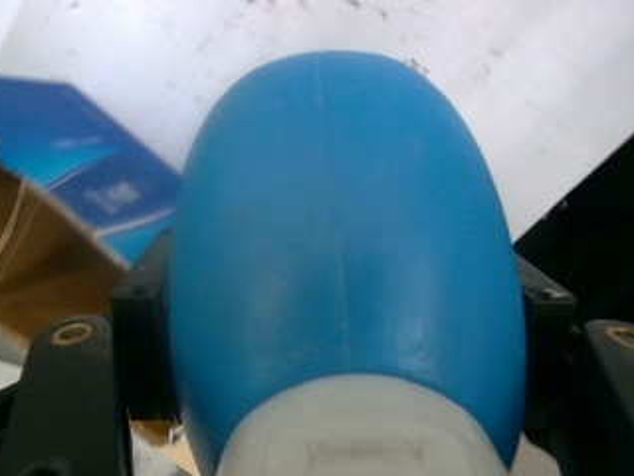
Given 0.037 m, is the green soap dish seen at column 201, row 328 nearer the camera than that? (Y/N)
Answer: I can't see the green soap dish here.
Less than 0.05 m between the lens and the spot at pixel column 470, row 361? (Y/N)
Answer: N.
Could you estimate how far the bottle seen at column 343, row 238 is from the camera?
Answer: 0.069 m.
